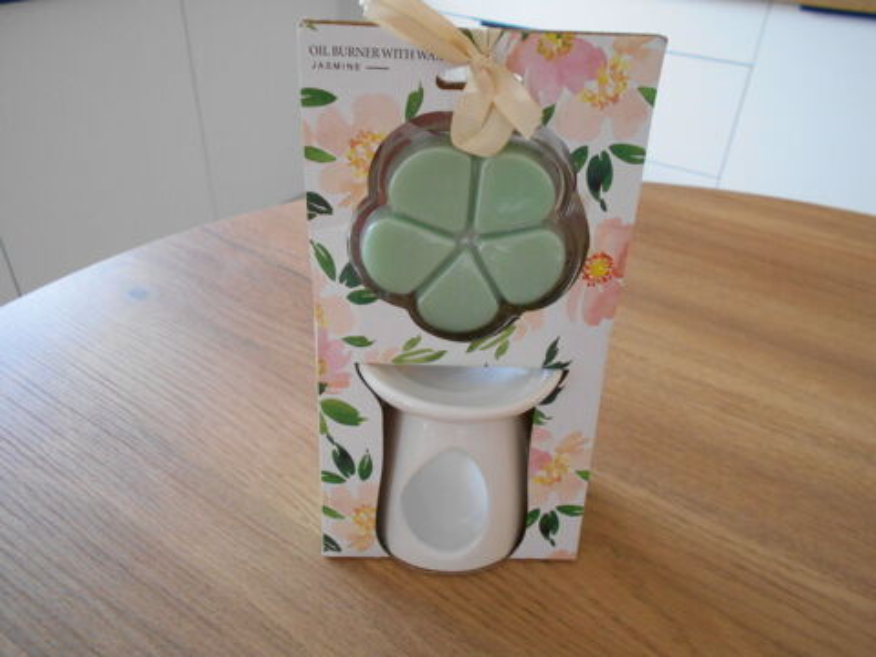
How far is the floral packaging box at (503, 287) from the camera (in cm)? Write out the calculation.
Edges: (513, 30), (513, 557)
Actual size: about 20.8 cm
Size in pixels = 557 - 30 = 527 px
Focal length: about 660 px
Distance from the camera = focal length * actual size / size in pixels = 660 * 20.8 / 527 = 26.0 cm
